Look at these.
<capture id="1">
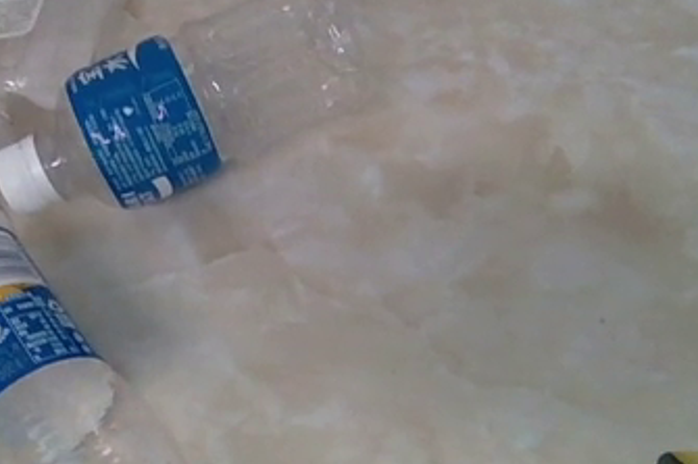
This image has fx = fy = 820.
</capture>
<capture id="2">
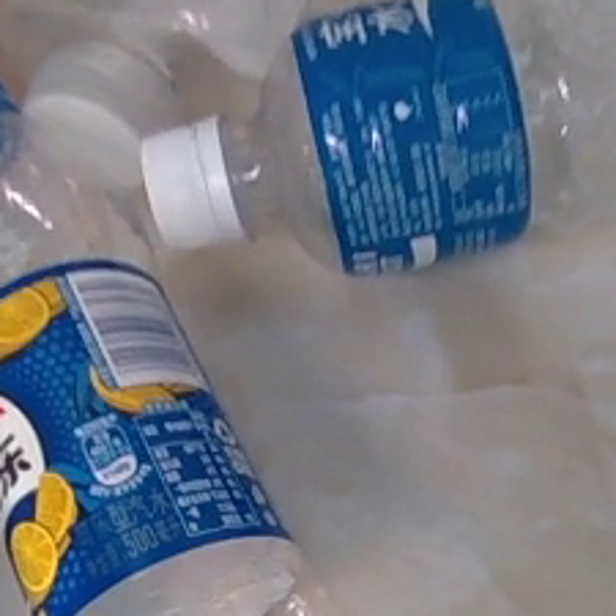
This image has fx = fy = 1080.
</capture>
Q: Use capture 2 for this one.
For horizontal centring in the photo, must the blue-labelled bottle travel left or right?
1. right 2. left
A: 2
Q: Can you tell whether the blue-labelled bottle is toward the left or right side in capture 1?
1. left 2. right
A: 1
